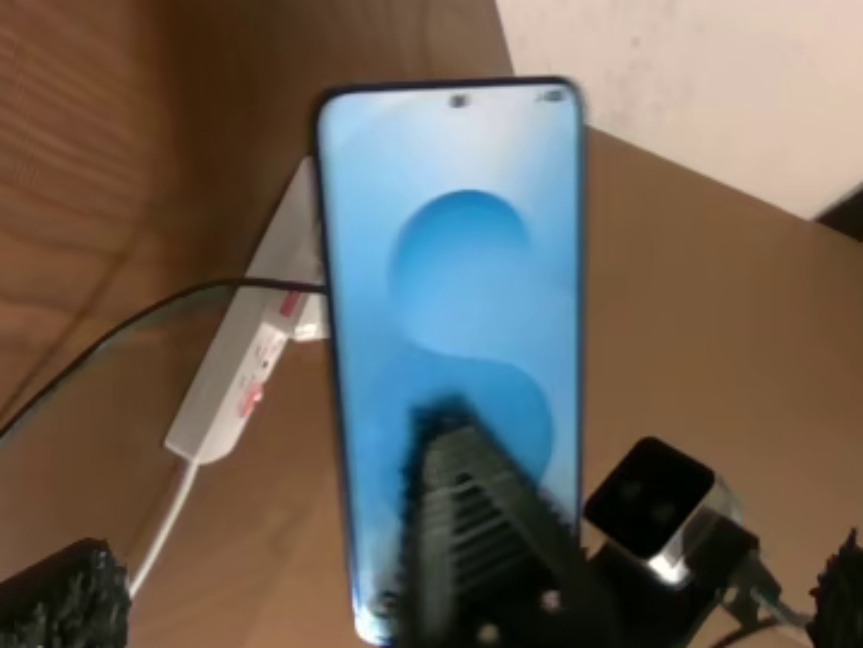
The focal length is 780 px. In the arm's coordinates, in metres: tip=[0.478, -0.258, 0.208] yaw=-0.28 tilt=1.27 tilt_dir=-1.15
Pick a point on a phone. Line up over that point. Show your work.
Phone: pixel (451, 154)
Spot straight below the gripper: left of the image
Error right in the image ≈ 0.089 m
Error up in the image ≈ -0.077 m
Image right, in the arm's axes = (cos(yaw), sin(yaw)) = (cos(-0.28), sin(-0.28)) = (0.961, -0.276)
Image up, in the arm's axes = (-sin(yaw), cos(yaw)) = (0.276, 0.961)
Move = error right × image right + error up × image up = 0.089 × (0.961, -0.276) + (-0.077) × (0.276, 0.961) = (0.064, -0.099) m
Target = tip + move = (0.478, -0.258) + (0.064, -0.099) = (0.542, -0.357) m
Distance to move = √(0.064² + (-0.099)²) = 0.118 m
Lined up to begin with (within 0.02 m)? 0.118 ≥ 0.02, so no
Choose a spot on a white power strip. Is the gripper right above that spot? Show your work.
White power strip: pixel (274, 318)
Spot straight below the gripper: left of the image
Error right in the image ≈ 0.070 m
Error up in the image ≈ -0.343 m
Image right, in the arm's axes = (cos(yaw), sin(yaw)) = (cos(-0.28), sin(-0.28)) = (0.961, -0.276)
Image up, in the arm's axes = (-sin(yaw), cos(yaw)) = (0.276, 0.961)
Move = error right × image right + error up × image up = 0.070 × (0.961, -0.276) + (-0.343) × (0.276, 0.961) = (-0.027, -0.349) m
Target = tip + move = (0.478, -0.258) + (-0.027, -0.349) = (0.451, -0.607) m
Distance to move = √((-0.027)² + (-0.349)²) = 0.350 m
Lined up (within 0.02 m)? 0.350 ≥ 0.02, so no
